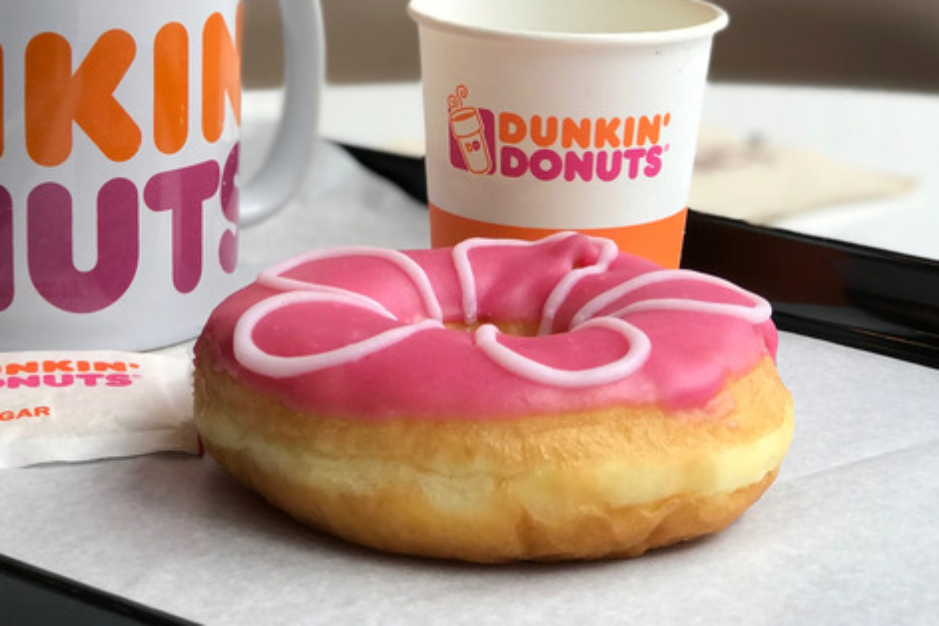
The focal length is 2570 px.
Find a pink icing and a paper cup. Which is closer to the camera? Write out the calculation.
Pink icing: at (477, 361), depth ~ 42.8 cm
Paper cup: at (561, 112), depth ~ 51.5 cm
Depths: 42.8 < 51.5
Closer: pink icing
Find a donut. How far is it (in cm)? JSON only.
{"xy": [493, 395], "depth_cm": 42.3}
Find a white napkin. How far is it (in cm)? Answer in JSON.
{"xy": [776, 180], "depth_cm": 70.1}
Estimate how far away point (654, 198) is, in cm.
52.4
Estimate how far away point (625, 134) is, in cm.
51.7
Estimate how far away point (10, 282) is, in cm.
50.9
